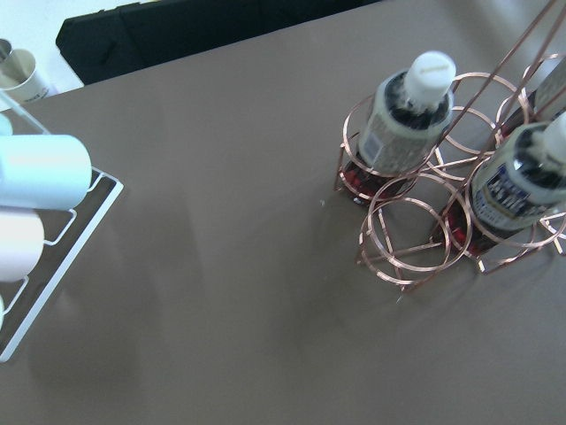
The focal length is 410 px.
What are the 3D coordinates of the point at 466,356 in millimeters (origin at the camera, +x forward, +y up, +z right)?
(417, -143, 186)

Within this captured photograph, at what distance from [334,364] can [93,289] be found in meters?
0.28

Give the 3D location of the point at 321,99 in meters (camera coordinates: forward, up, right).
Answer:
(0.530, 0.148, 0.049)

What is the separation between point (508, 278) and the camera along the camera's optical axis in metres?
0.44

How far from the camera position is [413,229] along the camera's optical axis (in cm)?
47.1

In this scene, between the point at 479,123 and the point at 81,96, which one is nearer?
the point at 479,123

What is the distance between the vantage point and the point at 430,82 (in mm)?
291

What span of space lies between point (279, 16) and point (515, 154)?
40.6cm

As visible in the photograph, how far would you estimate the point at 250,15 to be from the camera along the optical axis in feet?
1.87

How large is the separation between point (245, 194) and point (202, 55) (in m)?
0.22

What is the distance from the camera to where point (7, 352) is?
1.431 ft

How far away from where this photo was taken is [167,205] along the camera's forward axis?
1.608 feet

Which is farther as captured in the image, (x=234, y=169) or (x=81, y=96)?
(x=81, y=96)

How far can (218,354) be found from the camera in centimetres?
42.9

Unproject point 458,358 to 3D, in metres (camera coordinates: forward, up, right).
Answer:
(0.416, -0.145, 0.177)

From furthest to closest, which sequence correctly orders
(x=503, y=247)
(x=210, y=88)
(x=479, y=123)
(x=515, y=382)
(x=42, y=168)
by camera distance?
(x=210, y=88)
(x=479, y=123)
(x=503, y=247)
(x=515, y=382)
(x=42, y=168)

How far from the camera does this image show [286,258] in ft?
1.51

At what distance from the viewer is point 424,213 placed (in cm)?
47.7

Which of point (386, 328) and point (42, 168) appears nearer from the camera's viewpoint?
point (42, 168)

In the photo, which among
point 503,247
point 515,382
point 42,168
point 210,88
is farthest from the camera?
point 210,88

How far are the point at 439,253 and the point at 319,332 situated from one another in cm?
16.2

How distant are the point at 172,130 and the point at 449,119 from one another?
338mm

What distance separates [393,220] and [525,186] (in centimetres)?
18.3
